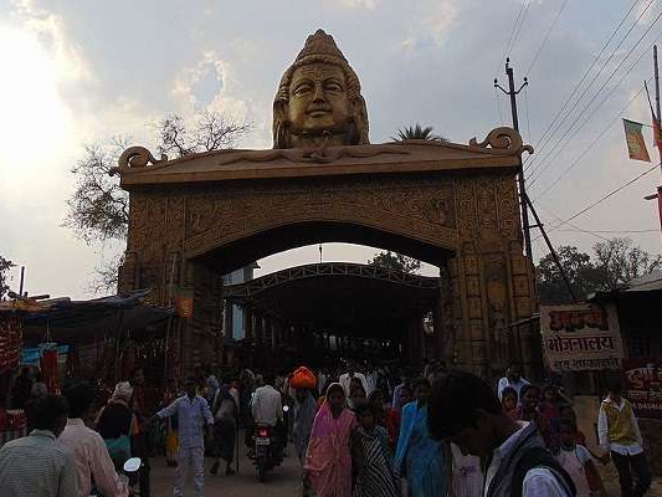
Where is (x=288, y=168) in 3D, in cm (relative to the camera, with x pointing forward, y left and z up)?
(1436, 114, 214)

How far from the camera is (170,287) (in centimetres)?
1389

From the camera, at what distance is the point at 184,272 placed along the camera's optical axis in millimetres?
14159

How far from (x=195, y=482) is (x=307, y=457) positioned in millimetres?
2259

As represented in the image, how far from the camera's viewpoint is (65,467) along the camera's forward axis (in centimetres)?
275

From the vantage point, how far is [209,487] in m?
8.01

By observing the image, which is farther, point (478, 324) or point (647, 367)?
point (478, 324)

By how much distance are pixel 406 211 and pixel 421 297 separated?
399 inches

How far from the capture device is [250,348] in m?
24.1

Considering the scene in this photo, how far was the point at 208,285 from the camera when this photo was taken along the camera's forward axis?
15.7 metres

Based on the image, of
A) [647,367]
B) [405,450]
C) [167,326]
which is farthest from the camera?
[167,326]

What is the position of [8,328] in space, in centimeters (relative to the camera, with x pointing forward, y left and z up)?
(658, 407, -101)

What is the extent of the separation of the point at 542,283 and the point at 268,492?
39.8 m

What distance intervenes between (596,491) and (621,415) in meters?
1.33

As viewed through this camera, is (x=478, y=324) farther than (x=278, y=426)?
Yes

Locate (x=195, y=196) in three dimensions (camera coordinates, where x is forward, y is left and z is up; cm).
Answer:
(1475, 376, 143)

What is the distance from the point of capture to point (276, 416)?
8.78 meters

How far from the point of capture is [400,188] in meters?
14.6

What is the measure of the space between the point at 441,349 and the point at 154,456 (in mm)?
10022

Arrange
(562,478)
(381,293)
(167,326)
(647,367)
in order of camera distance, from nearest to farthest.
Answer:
(562,478) → (647,367) → (167,326) → (381,293)

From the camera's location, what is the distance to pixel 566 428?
5174mm

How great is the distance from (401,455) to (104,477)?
8.26 ft
